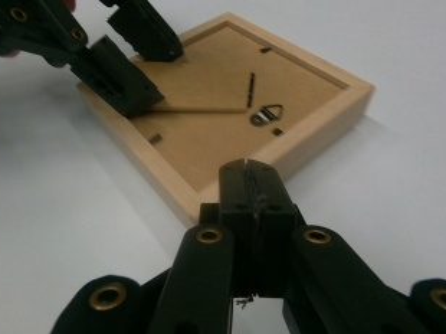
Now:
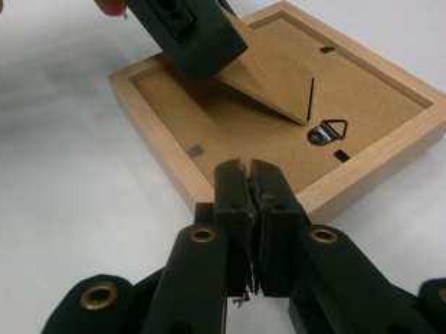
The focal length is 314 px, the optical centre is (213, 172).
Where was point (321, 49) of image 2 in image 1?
[261, 50]
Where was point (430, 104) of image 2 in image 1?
[347, 86]
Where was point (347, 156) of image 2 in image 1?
[283, 132]
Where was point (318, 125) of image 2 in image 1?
[259, 111]
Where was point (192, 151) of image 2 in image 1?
[153, 140]
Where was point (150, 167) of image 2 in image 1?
[118, 159]
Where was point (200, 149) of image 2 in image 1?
[160, 137]
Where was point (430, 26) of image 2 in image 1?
[360, 27]
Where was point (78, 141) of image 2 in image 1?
[52, 141]
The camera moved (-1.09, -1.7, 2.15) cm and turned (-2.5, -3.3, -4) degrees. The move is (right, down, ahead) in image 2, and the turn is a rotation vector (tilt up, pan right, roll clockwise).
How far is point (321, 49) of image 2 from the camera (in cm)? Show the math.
In image 1: (261, 50)
Lens distortion: small
Without the rotation = (261, 50) rotated by (2.5, 3.3, 4) degrees = (290, 37)
Parallax in x = 290 - 321 = -31 px
Pixels from centre = 290 - 213 = 77 px
Depth = (focal length · move right - pixels from centre · move ahead) / parallax = (314 · (-1.09) - 77 · 2.15) / (-31) = (-342.26 - 165.55) / (-31) = -507.81 / (-31) = 16.4 cm
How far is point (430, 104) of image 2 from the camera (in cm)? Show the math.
In image 1: (347, 86)
Lens distortion: small
Without the rotation = (347, 86) rotated by (2.5, 3.3, 4) degrees = (377, 79)
Parallax in x = 377 - 430 = -53 px
Pixels from centre = 377 - 213 = 164 px
Depth = (focal length · move right - pixels from centre · move ahead) / parallax = (314 · (-1.09) - 164 · 2.15) / (-53) = (-342.26 - 352.6) / (-53) = -694.86 / (-53) = 13.1 cm
